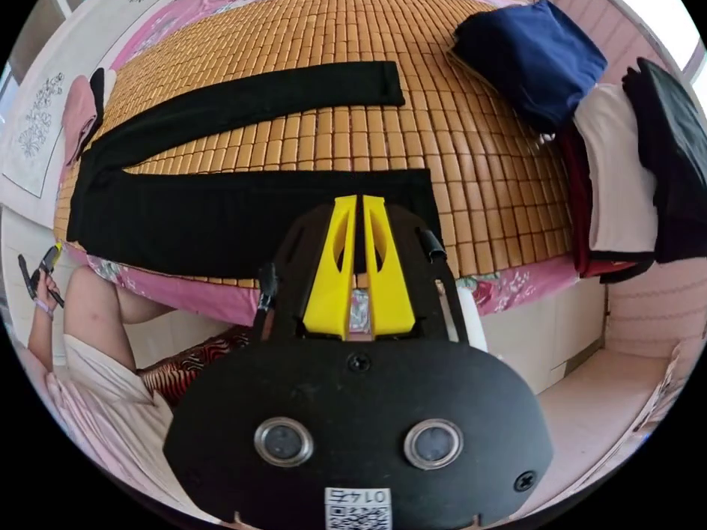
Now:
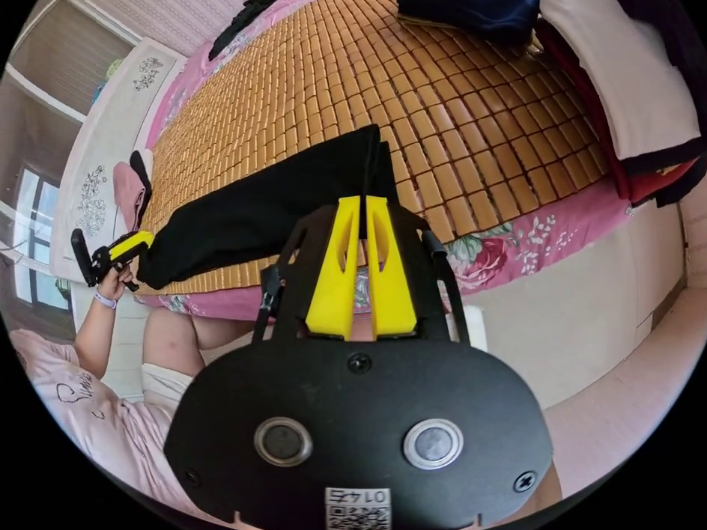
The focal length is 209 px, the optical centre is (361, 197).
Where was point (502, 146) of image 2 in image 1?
[507, 209]
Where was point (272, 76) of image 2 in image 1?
[293, 45]
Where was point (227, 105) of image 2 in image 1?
[225, 54]
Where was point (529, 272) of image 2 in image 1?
[498, 311]
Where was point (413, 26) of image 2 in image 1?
[457, 67]
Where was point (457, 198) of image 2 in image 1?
[467, 243]
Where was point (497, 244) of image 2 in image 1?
[487, 287]
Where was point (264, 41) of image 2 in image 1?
[290, 3]
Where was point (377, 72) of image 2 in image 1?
[418, 97]
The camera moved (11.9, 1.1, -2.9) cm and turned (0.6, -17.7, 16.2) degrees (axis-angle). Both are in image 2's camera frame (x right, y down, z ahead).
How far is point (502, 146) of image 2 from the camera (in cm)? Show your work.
Match in image 1: (507, 209)
Lens distortion: too large to triangulate
Depth ≈ 22.8 cm
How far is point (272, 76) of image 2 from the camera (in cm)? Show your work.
Match in image 1: (293, 45)
Lens distortion: too large to triangulate
Depth ≈ 49.3 cm
